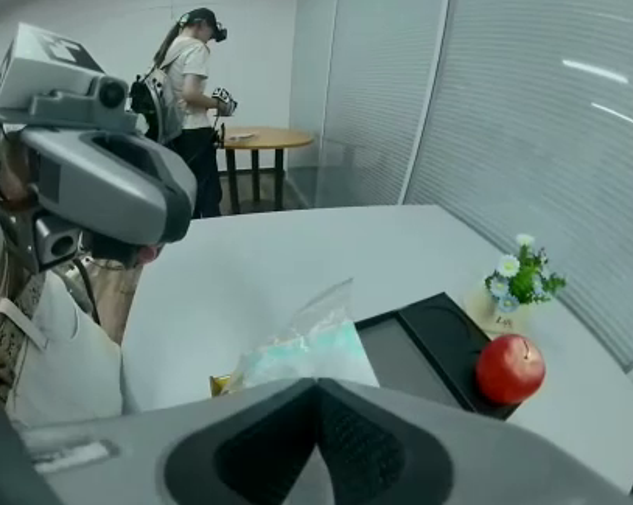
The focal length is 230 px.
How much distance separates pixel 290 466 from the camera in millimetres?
78

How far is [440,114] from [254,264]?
0.95 meters

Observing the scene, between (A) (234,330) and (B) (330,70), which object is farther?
(B) (330,70)

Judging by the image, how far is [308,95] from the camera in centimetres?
204.0

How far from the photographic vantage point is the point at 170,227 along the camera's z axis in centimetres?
9.0

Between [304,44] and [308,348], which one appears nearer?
[308,348]

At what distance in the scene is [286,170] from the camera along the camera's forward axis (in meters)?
3.06

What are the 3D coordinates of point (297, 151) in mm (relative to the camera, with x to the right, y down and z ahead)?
(-212, -1150, 2556)

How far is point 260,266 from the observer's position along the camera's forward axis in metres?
0.50

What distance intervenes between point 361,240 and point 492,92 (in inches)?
27.88

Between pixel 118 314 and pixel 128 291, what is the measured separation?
20.0 cm

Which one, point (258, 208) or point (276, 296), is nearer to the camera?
point (276, 296)

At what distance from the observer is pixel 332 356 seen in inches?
4.96

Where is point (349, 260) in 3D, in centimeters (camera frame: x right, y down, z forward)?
(7.7, 1.8, 54.7)

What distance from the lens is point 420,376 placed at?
0.848 ft

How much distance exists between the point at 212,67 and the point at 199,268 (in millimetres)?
2881

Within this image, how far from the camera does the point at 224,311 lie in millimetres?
393
